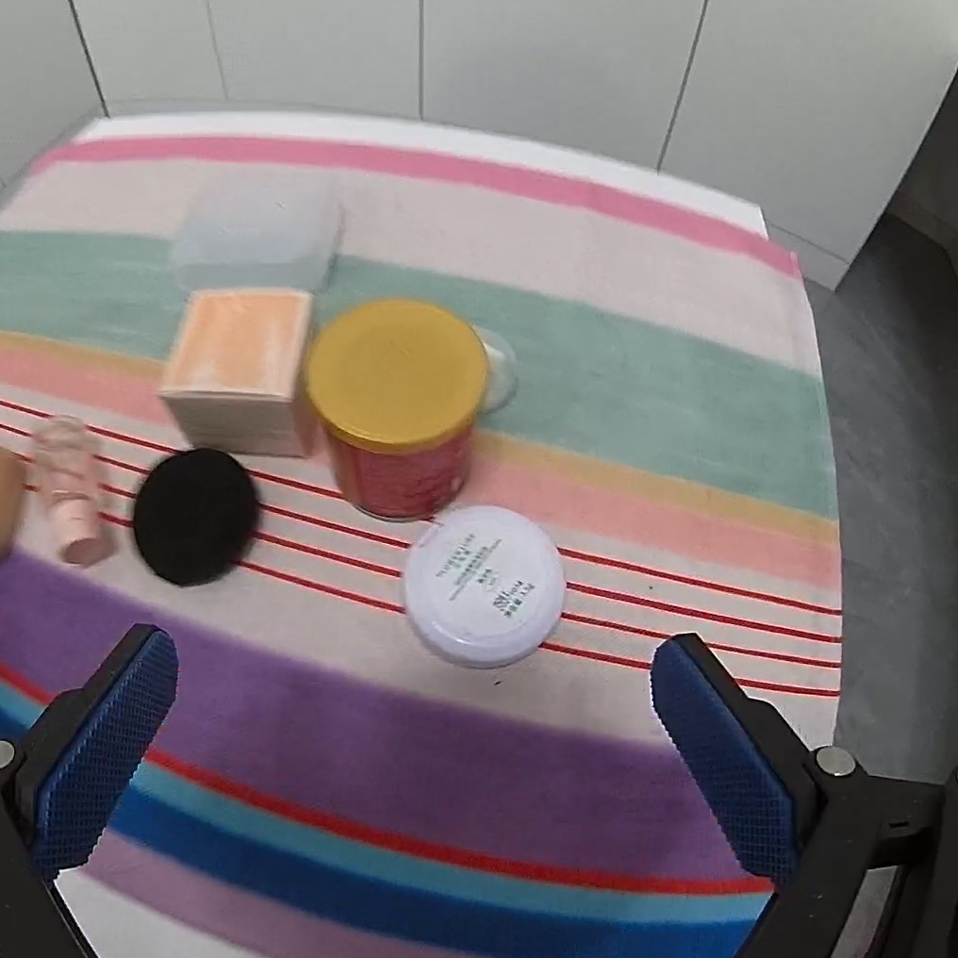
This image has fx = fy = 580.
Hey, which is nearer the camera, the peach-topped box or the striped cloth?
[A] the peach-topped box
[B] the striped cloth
[B] the striped cloth

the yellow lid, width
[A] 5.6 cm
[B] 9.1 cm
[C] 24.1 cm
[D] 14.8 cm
[A] 5.6 cm

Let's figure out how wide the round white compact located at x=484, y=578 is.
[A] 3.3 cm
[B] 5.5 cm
[B] 5.5 cm

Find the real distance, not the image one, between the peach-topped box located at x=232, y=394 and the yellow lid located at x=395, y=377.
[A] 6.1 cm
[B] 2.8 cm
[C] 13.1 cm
[A] 6.1 cm

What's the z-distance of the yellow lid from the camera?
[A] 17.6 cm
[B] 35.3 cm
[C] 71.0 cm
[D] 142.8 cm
[A] 17.6 cm

